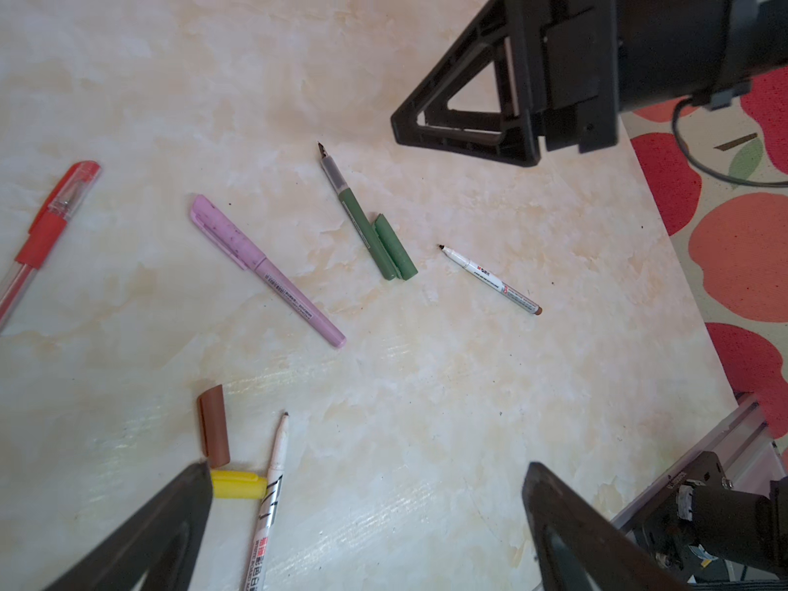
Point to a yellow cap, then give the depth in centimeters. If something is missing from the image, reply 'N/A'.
(236, 483), 19 cm
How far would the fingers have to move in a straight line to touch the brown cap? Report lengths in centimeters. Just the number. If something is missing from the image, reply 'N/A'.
13
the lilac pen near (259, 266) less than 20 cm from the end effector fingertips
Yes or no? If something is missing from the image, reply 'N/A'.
Yes.
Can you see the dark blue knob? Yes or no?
No.
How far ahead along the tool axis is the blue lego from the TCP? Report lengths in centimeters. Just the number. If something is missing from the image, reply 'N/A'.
N/A
